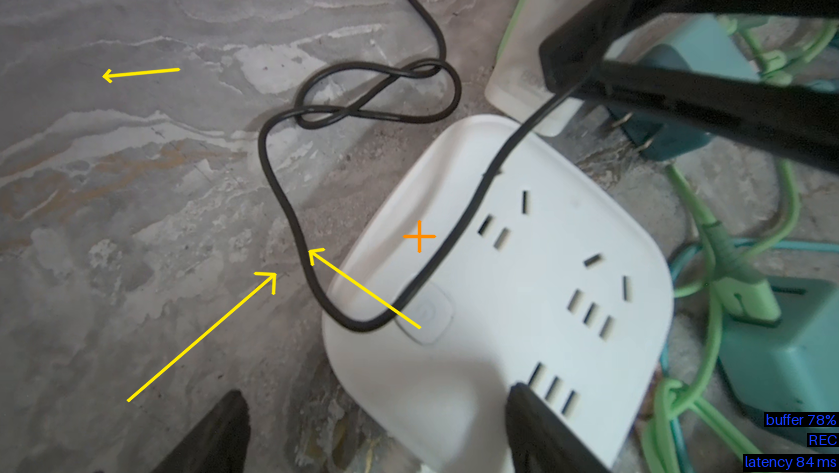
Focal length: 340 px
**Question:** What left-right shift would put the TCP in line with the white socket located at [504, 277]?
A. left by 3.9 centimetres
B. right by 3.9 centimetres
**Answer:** B. right by 3.9 centimetres

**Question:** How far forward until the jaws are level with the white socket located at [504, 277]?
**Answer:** 2.0 centimetres.

